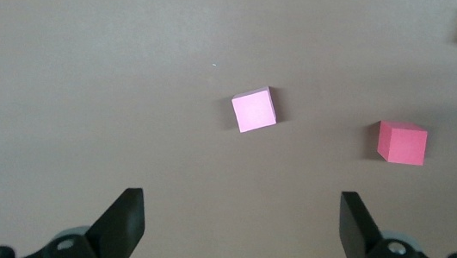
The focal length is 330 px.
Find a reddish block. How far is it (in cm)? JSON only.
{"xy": [403, 141], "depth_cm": 55.9}
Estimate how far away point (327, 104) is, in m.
0.620
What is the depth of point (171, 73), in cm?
62.5
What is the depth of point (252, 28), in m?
0.609
